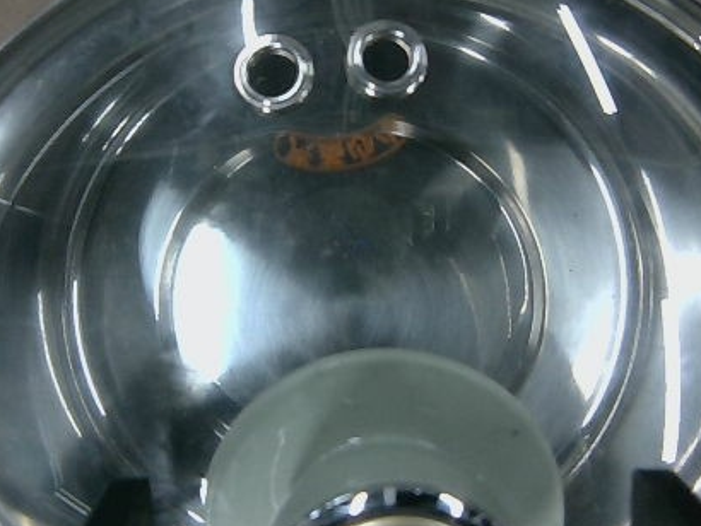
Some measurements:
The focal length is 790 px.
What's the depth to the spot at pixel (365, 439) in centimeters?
14
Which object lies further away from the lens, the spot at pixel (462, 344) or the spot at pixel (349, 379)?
spot at pixel (462, 344)
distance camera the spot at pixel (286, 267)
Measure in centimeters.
28
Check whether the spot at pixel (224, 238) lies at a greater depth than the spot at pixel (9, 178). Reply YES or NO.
YES
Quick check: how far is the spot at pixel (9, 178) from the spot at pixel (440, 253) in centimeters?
15
